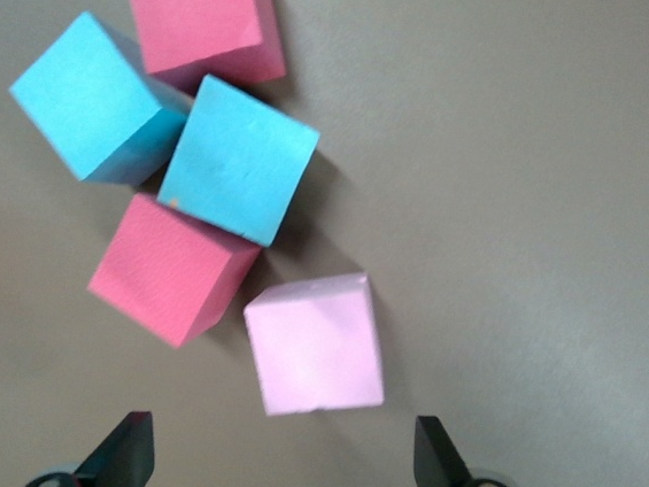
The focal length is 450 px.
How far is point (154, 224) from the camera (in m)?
0.23
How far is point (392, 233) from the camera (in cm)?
27.0
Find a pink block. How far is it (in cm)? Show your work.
Location: (317, 344)
Endpoints: (254, 356), (377, 337)
Size in the image = sqrt((377 - 254)^2 + (356 - 337)^2) = 124 px
Actual size ≈ 6.3 cm
Distance = focal length * actual size / size in the image = 450 * 6.3 / 124 = 22.9 cm
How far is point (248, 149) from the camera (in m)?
0.21
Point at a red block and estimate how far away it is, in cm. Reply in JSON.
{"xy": [171, 271], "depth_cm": 23.0}
